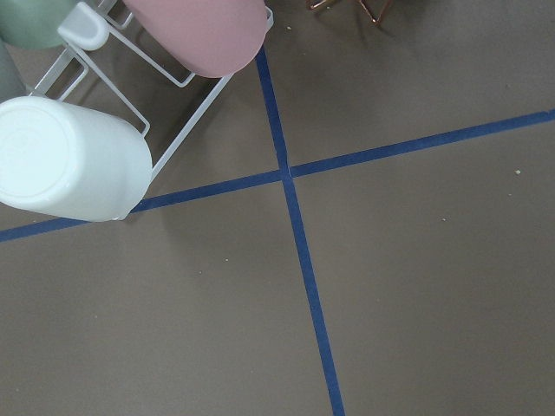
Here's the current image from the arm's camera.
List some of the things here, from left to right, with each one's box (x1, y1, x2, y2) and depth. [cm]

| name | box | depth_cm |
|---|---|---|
| white cup | [0, 97, 152, 221] | 20.1 |
| green cup | [0, 0, 79, 49] | 26.2 |
| gray cup | [0, 41, 26, 102] | 28.1 |
| pink cup | [124, 0, 267, 78] | 25.8 |

